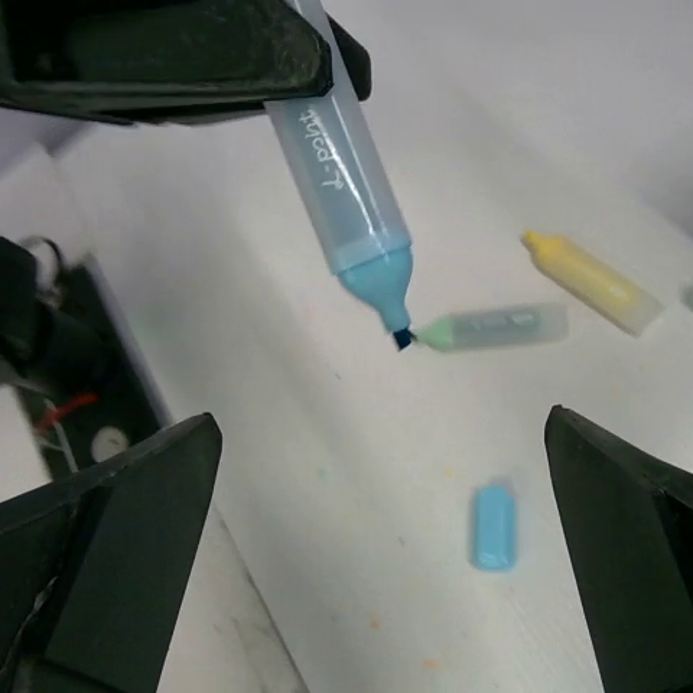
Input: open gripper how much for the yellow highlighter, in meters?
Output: approx. 0.025m
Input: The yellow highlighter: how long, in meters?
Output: approx. 0.098m
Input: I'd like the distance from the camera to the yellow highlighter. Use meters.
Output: approx. 0.361m
